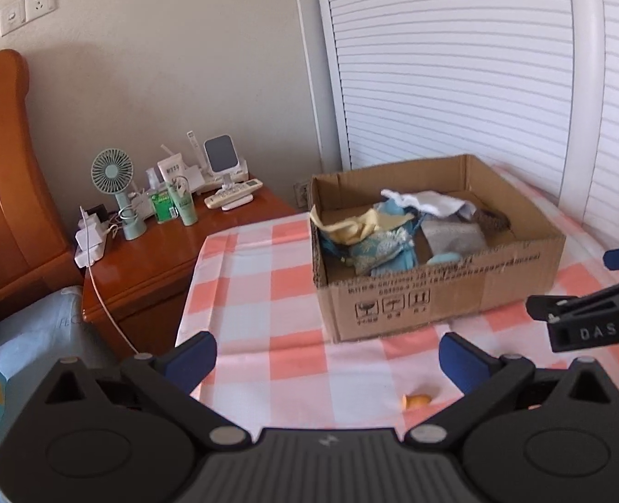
Find which of the surface at (540,393) and the surface at (284,366) lies farther from the camera.
The surface at (284,366).
If you measured from the camera, would the surface at (193,238) or the surface at (462,246) be closer?
The surface at (462,246).
Give an estimate of the distance between the surface at (462,246) and the surface at (315,311). Give it in centimeters. Don't use digits.
Eighteen centimetres.
From the camera, how far is the surface at (315,311)? Give it in centimeters. Don't use digits.
Thirty-seven centimetres.
Need depth of the surface at (264,421) from the camera. Give it in centimeters. Don't use digits.
Twenty-seven centimetres.
Estimate the distance from the camera to the surface at (540,264). Give it in centimeters. Don't use digits.
Twenty-eight centimetres.
